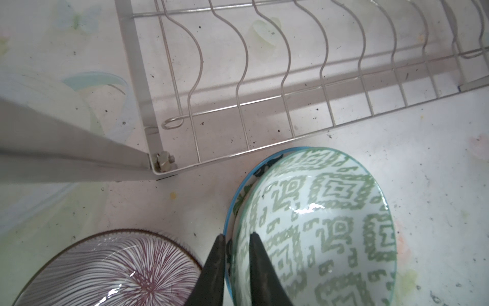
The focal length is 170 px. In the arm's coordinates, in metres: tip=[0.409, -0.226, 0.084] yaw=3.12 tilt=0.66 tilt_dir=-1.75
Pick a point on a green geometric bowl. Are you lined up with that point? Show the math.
Green geometric bowl: pixel (317, 225)
Going straight down, the gripper lands at: (236, 244)
Error right in the picture ~ 0.073 m
Error up in the picture ~ -0.001 m
Picture right, in the arm's axes = (cos(yaw), sin(yaw)) = (cos(3.12), sin(3.12)) = (-1.000, 0.022)
Picture up, in the arm's axes = (-sin(yaw), cos(yaw)) = (-0.022, -1.000)
Move = error right * picture right + error up * picture up = 0.073 * (-1.000, 0.022) + (-0.001) * (-0.022, -1.000) = (-0.073, 0.003) m
Goal = tip + move = (0.409, -0.226) + (-0.073, 0.003) = (0.336, -0.223) m
Distance to move = sqrt((-0.073)**2 + 0.003**2) = 0.073 m
Lined up (within 0.02 m)? 0.073 >= 0.02, so no
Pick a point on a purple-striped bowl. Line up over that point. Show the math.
Purple-striped bowl: pixel (111, 270)
Going straight down, the gripper lands at: (236, 244)
Error right in the picture ~ -0.088 m
Error up in the picture ~ -0.028 m
Picture right, in the arm's axes = (cos(yaw), sin(yaw)) = (cos(3.12), sin(3.12)) = (-1.000, 0.022)
Picture up, in the arm's axes = (-sin(yaw), cos(yaw)) = (-0.022, -1.000)
Move = error right * picture right + error up * picture up = -0.088 * (-1.000, 0.022) + (-0.028) * (-0.022, -1.000) = (0.089, 0.026) m
Goal = tip + move = (0.409, -0.226) + (0.089, 0.026) = (0.498, -0.200) m
Distance to move = sqrt(0.089**2 + 0.026**2) = 0.093 m
Lined up already (within 0.02 m)? 0.093 >= 0.02, so no
